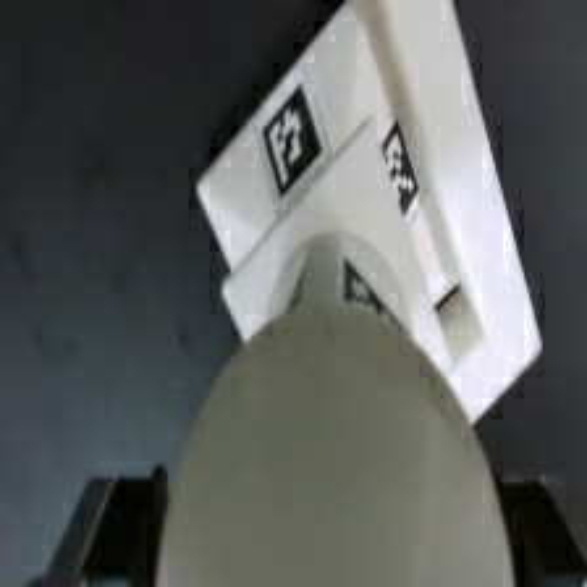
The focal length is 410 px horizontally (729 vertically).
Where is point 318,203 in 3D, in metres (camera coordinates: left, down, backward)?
(-0.008, -0.019, -0.165)

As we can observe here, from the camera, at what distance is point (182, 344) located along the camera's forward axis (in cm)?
20.6

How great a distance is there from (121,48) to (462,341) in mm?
164

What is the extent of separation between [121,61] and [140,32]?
0.035 ft

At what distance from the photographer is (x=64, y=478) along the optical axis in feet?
0.721

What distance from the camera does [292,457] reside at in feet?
0.211

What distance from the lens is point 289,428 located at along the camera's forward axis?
0.066m

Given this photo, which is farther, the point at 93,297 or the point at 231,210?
the point at 93,297

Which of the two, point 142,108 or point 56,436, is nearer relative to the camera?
point 142,108

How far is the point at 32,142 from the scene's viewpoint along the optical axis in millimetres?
183

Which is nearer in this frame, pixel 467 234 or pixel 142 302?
pixel 467 234

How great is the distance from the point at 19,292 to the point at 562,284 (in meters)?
0.265

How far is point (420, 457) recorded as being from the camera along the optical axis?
65 mm

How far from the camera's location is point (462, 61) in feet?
0.501

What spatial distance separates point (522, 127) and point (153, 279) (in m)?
0.177

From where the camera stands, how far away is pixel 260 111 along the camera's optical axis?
0.168 meters

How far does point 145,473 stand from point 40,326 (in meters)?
0.066

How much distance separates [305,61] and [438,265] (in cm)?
7.9

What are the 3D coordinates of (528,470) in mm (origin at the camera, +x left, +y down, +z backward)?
(-128, 57, -232)

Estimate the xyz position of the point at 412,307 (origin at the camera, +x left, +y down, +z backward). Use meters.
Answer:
(-0.044, 0.004, -0.157)

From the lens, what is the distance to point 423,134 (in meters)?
0.160
